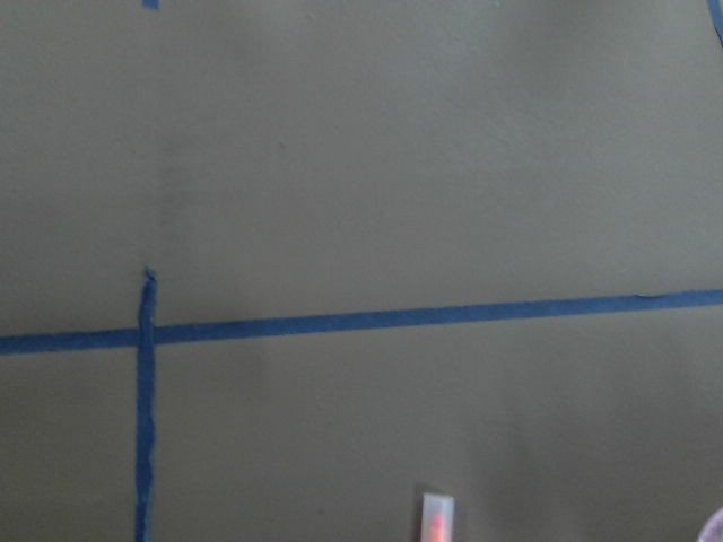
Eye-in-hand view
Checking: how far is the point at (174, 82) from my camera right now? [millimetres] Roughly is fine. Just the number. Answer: 320
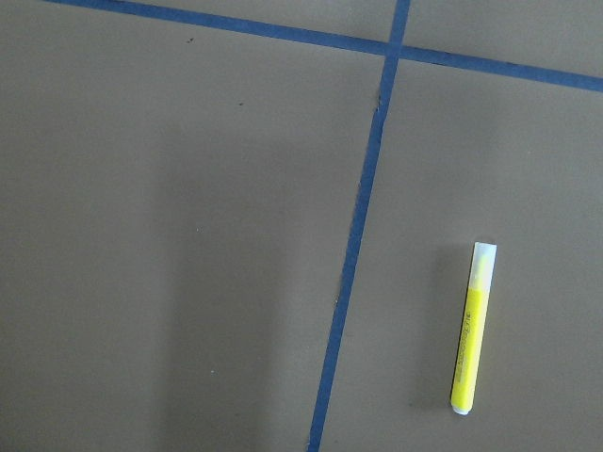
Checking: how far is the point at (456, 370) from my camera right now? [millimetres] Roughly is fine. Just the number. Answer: 341
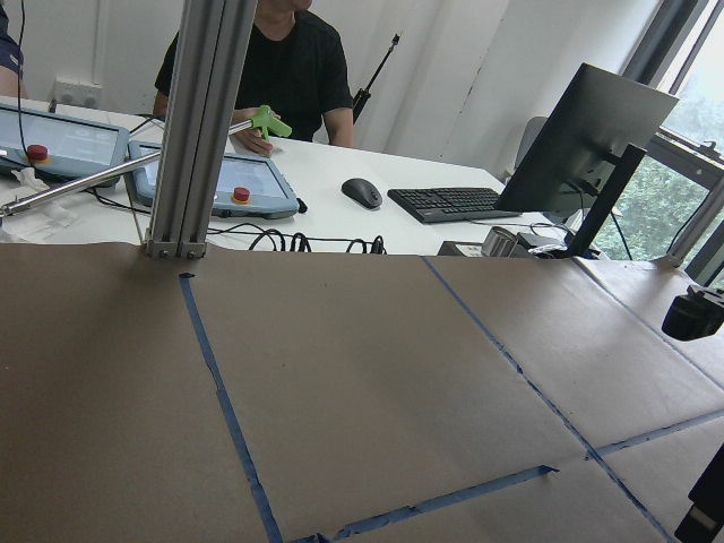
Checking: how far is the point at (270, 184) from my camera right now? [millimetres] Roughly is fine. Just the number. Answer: 1068
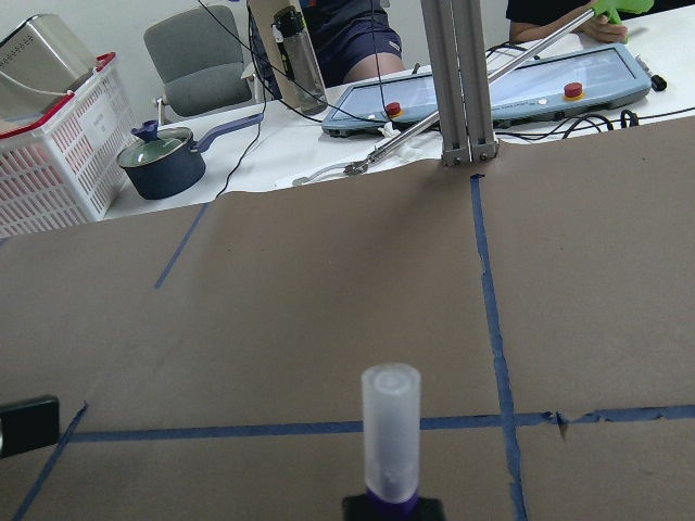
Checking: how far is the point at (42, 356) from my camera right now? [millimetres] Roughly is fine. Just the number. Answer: 585
